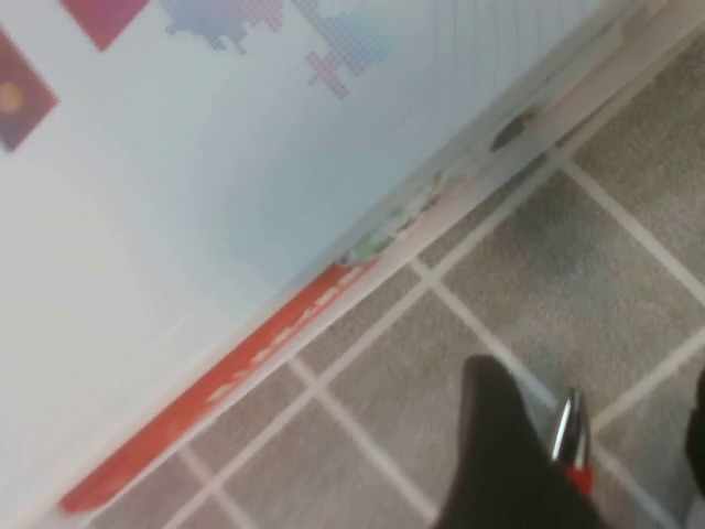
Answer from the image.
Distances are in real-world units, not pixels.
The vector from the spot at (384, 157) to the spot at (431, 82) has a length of 16mm.
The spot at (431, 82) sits 127mm from the camera.
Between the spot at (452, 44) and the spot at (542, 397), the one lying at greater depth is the spot at (542, 397).
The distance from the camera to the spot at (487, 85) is 124mm.
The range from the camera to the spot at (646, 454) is 145mm.
